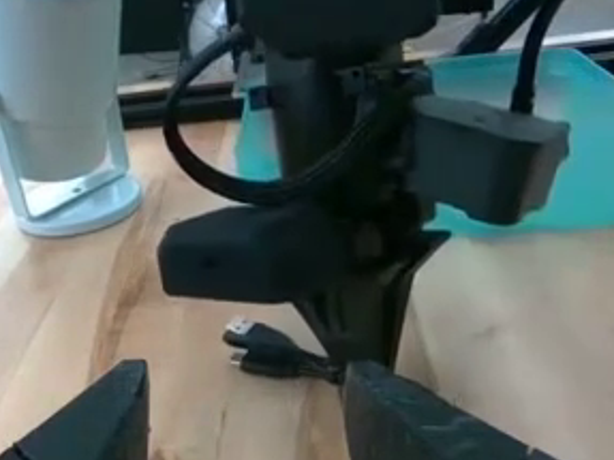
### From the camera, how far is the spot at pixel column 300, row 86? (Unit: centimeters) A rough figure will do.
30 centimeters

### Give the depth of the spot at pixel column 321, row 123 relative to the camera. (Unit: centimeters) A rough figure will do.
30 centimeters

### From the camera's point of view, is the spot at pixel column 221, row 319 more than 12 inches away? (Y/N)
Y

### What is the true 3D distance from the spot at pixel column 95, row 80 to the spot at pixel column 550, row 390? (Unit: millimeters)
422 millimeters

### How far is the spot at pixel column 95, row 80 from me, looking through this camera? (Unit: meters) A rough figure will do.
0.58 meters

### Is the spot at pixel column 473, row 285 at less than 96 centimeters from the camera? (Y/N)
Y

